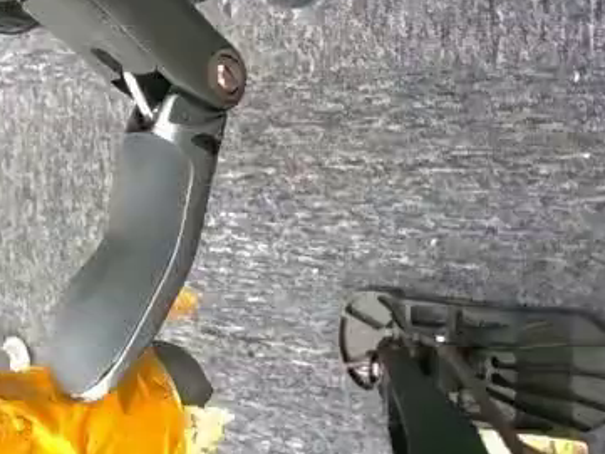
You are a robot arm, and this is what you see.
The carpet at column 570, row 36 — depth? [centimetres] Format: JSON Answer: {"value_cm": 56.6}
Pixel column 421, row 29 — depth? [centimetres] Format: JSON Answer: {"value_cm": 61.3}
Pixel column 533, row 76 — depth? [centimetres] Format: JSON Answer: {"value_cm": 58.2}
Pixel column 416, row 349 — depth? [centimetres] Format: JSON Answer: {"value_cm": 61.9}
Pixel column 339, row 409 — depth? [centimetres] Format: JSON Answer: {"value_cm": 71.1}
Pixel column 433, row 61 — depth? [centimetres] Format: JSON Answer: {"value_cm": 61.3}
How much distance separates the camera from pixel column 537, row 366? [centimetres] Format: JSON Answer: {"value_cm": 60.5}
